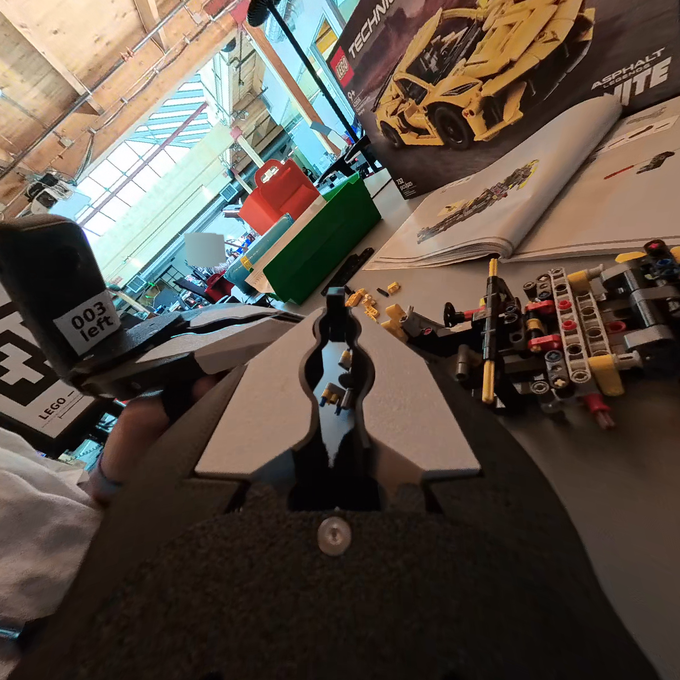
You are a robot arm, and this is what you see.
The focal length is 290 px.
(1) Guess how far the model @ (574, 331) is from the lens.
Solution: 14.4 cm
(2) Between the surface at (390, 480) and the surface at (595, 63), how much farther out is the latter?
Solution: 19.8 cm
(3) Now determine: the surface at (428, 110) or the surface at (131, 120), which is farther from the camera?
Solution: the surface at (131, 120)
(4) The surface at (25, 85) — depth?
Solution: 305.0 cm
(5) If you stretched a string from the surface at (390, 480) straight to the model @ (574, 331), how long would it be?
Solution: 13.5 cm
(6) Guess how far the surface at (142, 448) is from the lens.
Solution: 19.9 cm
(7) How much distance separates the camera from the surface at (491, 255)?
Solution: 27.4 cm
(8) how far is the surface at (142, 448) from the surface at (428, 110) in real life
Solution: 52.8 cm
